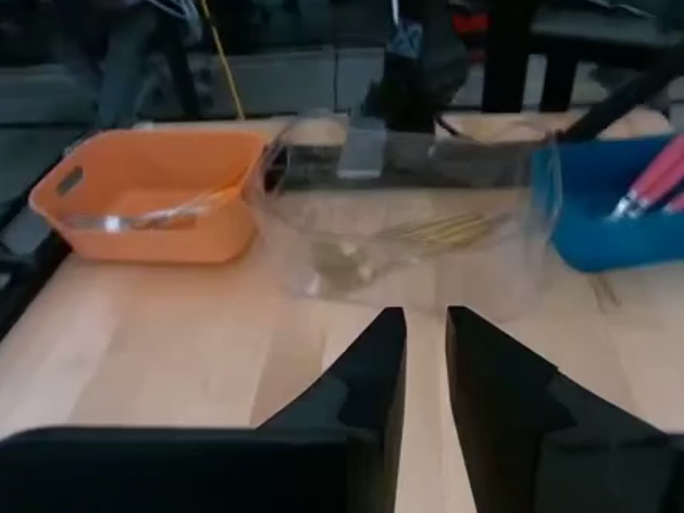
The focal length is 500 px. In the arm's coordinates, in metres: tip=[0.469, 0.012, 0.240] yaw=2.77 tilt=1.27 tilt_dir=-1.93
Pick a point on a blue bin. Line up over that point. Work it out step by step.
Blue bin: pixel (650, 233)
Where the gripper would land: below the image
Gap right in the image ~ 0.219 m
Gap up in the image ~ 0.272 m
Image right, in the arm's axes = (cos(yaw), sin(yaw)) = (cos(2.77), sin(2.77)) = (-0.932, 0.363)
Image up, in the arm's axes = (-sin(yaw), cos(yaw)) = (-0.363, -0.932)
Move = gap right * image right + gap up * image up = 0.219 * (-0.932, 0.363) + 0.272 * (-0.363, -0.932) = (-0.303, -0.174) m
New position = tip + move = (0.469, 0.012) + (-0.303, -0.174) = (0.166, -0.162) m
Length of the move = sqrt((-0.303)**2 + (-0.174)**2) = 0.349 m
Lined up before the move (within 0.02 m)? 0.349 >= 0.02, so no
